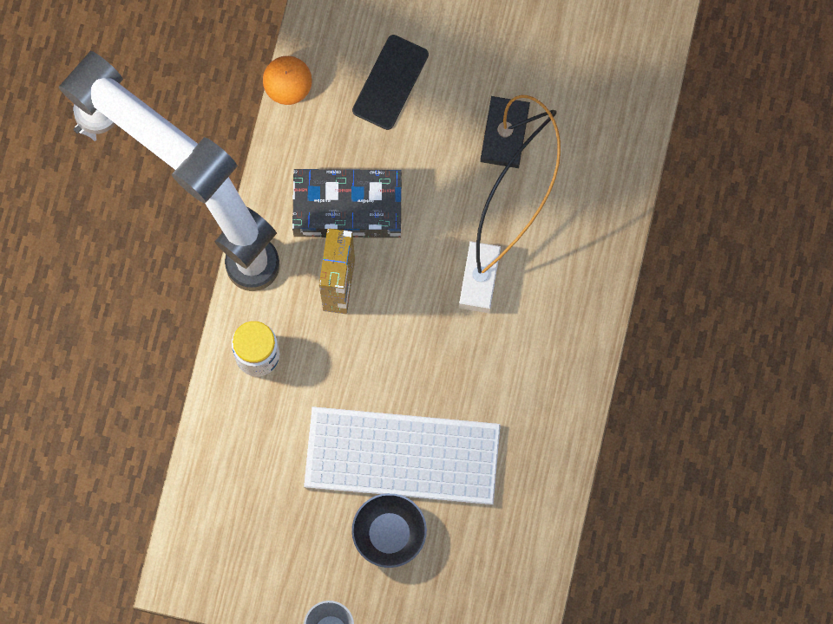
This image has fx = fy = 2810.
> what depth is the keyboard at (402,456) at
approx. 4.45 meters
> What's the distance from my viewpoint to the jar at (255,348)?
approx. 4.39 meters
> Between the bowl at (389,530) and the jar at (255,348), what's the distance?
approx. 0.36 meters
